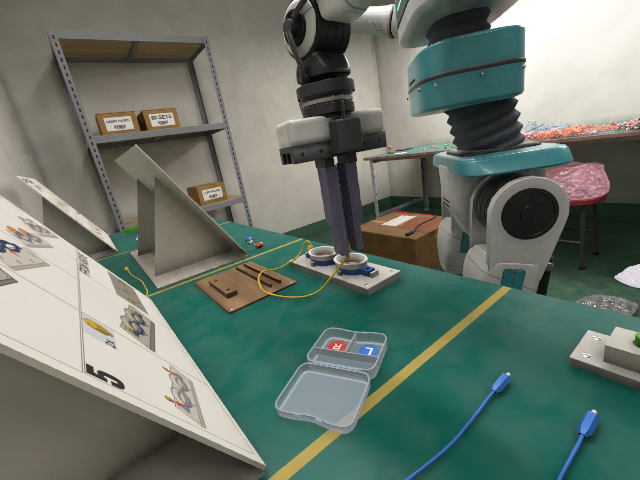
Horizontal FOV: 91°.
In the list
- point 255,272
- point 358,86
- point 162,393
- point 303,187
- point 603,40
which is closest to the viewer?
point 162,393

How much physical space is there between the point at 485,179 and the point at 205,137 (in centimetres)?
255.6

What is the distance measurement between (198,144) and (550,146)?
263.8 cm

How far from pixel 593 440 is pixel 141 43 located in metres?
2.740

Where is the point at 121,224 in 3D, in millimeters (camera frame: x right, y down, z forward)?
(-1283, -100, 2045)

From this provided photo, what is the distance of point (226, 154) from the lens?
9.349ft

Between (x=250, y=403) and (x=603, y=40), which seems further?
(x=603, y=40)

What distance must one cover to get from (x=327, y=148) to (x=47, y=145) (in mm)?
2593

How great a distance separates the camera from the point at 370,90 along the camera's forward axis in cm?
377.6

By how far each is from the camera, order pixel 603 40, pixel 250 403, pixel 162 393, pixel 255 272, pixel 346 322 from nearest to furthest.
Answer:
pixel 162 393 < pixel 250 403 < pixel 346 322 < pixel 255 272 < pixel 603 40

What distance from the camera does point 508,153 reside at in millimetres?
609

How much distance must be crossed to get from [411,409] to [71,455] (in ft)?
0.816

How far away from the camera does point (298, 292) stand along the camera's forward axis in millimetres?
491

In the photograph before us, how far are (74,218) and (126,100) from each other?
1.887 metres

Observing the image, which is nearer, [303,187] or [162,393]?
[162,393]

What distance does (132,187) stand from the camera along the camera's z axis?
2.448m

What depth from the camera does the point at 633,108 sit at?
2.230m

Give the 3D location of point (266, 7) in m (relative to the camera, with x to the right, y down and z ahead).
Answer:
(-0.489, -2.123, 2.889)

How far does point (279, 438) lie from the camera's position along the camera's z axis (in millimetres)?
248

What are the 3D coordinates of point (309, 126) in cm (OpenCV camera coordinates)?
(-1.2, -12.8, 35.6)

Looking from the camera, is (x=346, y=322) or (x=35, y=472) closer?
(x=35, y=472)

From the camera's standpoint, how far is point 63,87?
83.46 inches

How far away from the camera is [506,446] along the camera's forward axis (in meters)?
0.212
